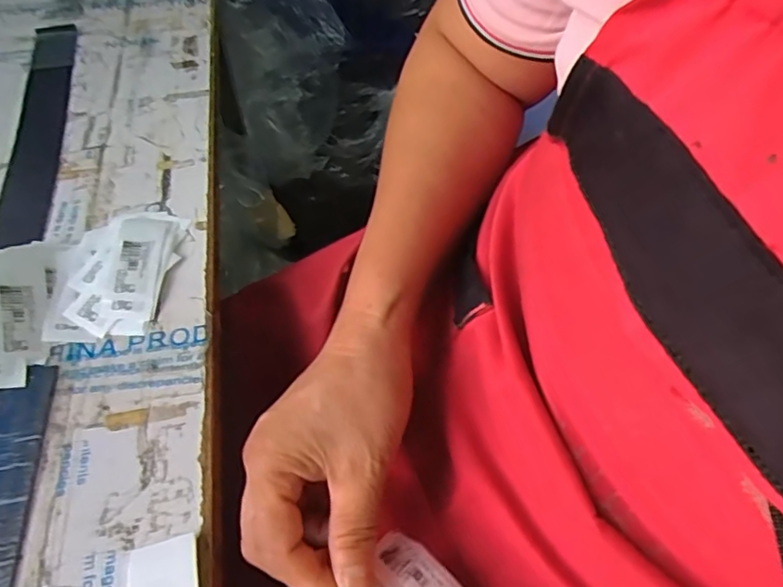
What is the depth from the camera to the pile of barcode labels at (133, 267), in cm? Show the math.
Opposite edges: (144, 212), (102, 338)
Physical span across the view ≈ 9.0 cm
Span in the image = √((144 − 102)² + (338 − 212)²) = 133 px
Focal length ≈ 560 px
Depth = focal length × physical span / span in the image = 560 × 9.0 / 133 = 37.9 cm
